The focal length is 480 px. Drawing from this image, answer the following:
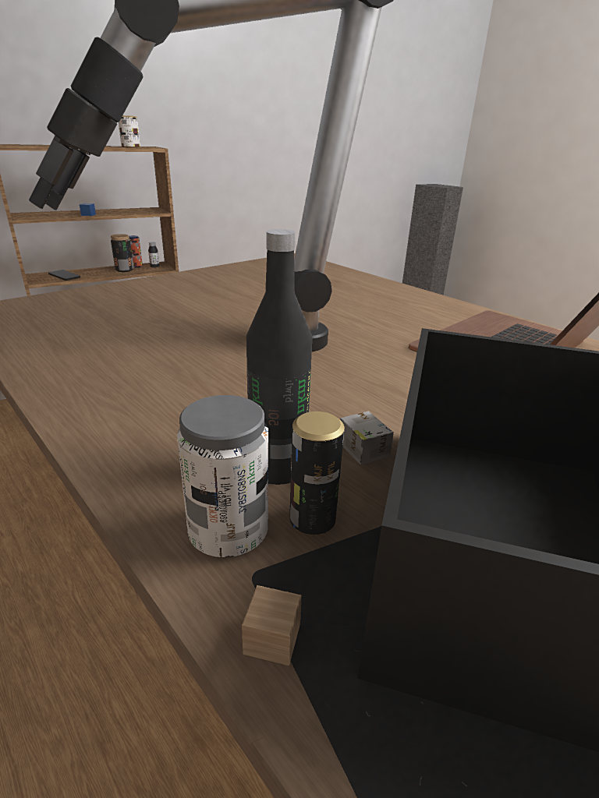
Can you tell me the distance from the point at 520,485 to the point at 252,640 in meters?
0.400

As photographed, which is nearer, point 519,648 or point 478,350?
point 519,648

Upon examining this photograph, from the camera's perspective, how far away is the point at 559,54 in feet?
8.899

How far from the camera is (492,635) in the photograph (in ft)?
1.077

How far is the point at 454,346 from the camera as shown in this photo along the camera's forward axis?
0.620 metres

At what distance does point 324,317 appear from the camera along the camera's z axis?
1157 millimetres

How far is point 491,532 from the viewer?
0.540m

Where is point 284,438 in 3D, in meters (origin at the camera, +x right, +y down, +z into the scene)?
(-0.018, 0.047, 0.573)

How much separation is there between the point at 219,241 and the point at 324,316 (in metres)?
1.855

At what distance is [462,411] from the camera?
0.659m

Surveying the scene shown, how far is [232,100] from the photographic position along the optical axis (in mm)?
2496

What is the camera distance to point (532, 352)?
596 mm

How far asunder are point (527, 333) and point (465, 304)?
25.0 centimetres

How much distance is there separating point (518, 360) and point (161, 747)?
1.223 metres

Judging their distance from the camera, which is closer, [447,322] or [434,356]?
[434,356]

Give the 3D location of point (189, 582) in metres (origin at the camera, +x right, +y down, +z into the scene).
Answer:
(-0.109, 0.181, 0.473)

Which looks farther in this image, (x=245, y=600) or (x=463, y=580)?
(x=245, y=600)

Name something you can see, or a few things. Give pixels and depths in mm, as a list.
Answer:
- box [366,437]: 632 mm
- jar [225,474]: 442 mm
